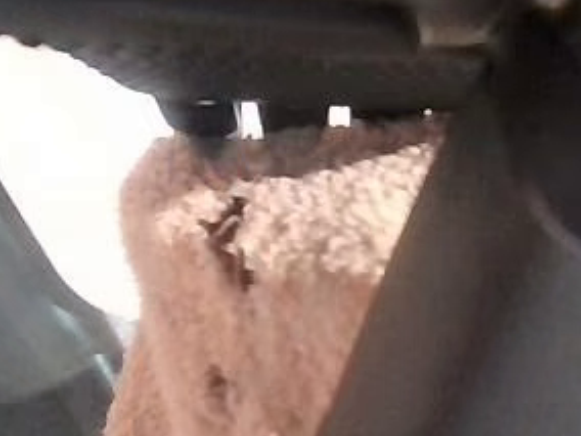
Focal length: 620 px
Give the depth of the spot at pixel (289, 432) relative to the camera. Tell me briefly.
Around 8.5 cm.
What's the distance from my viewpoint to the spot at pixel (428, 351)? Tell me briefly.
Depth: 5.8 cm.
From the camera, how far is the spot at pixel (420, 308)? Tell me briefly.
That's 6.1 cm.
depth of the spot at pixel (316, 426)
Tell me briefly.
8.0 cm.
